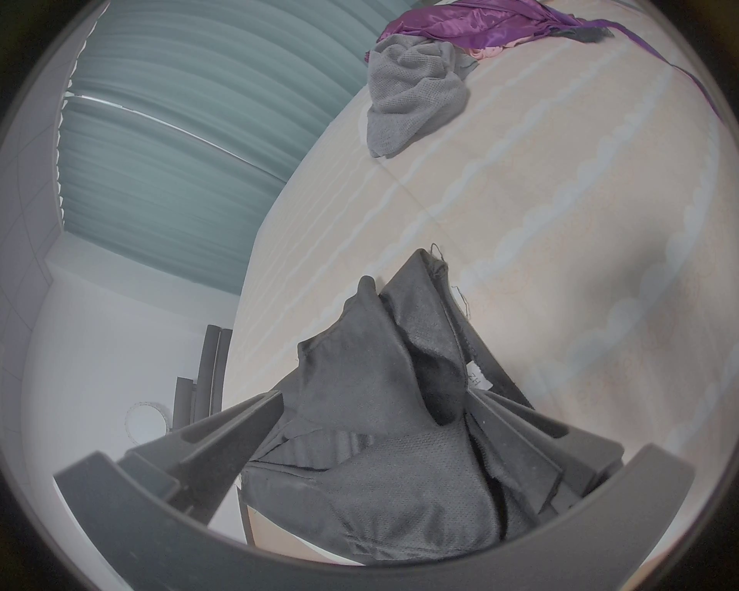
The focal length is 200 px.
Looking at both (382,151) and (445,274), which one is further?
(382,151)

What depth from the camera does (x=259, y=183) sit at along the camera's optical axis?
130.6 cm

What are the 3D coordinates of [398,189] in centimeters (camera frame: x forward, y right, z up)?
(21.6, 3.6, 12.4)

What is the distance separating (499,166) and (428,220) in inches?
3.06

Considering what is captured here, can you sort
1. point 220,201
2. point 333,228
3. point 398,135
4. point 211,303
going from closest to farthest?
point 398,135, point 333,228, point 220,201, point 211,303

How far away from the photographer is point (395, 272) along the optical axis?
7.12 inches

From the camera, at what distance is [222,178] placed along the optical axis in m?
1.185

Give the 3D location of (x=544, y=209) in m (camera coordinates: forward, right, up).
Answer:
(0.098, 0.115, 0.056)

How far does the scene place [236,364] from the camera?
59.4 centimetres

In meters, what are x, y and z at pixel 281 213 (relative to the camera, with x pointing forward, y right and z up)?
(0.755, -0.361, 0.339)

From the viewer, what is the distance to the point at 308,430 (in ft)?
0.649

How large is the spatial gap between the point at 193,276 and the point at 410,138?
266.0cm

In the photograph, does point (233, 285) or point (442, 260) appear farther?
point (233, 285)

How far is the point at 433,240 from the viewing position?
0.160 metres

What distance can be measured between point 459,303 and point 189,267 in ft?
8.626

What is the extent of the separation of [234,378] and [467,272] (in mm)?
742

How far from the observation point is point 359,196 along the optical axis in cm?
28.1

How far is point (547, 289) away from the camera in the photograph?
90mm

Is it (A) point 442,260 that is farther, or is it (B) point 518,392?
(A) point 442,260

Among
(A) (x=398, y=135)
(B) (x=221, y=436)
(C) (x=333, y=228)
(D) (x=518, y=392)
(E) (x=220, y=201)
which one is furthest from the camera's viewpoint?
(E) (x=220, y=201)

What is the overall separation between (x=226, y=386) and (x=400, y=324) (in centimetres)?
87.5

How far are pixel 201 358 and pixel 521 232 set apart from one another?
8.221 ft

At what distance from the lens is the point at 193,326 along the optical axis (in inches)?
69.88
